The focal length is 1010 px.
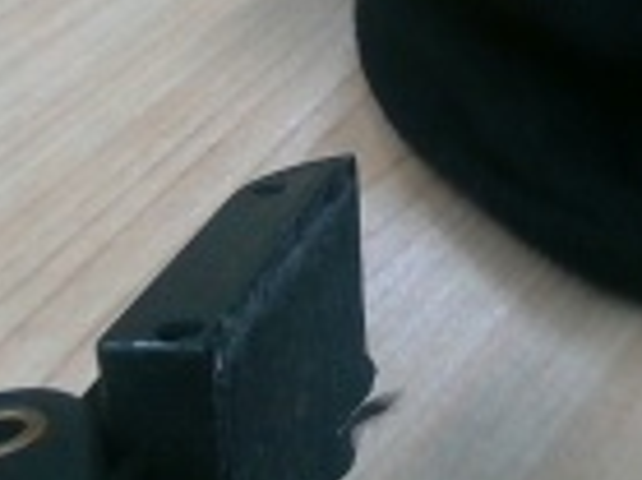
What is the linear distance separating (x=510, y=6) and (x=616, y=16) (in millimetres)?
13

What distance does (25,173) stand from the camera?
0.488ft

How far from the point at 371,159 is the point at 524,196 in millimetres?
26

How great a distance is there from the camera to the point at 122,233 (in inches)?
5.57

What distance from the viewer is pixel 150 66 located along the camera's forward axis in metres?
0.157

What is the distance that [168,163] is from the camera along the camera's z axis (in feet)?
0.482

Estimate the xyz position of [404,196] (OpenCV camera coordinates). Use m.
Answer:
(0.012, -0.006, 0.139)

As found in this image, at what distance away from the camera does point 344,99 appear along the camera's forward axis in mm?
150

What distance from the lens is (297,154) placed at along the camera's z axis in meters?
0.145

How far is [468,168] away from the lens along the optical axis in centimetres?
13.2

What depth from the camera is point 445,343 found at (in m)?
0.126

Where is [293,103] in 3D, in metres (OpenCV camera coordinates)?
(-0.003, -0.020, 0.150)

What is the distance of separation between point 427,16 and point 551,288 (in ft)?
0.128

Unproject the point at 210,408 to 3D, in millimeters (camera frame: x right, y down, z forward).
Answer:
(-6, 11, 67)

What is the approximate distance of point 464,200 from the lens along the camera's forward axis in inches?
5.39

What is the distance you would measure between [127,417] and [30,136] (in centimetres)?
9.2
